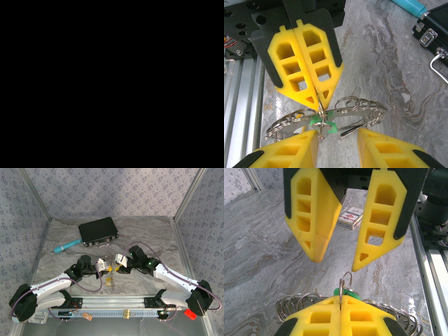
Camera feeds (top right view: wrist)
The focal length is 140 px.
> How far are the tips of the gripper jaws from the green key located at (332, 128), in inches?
Close to 1.0 in.
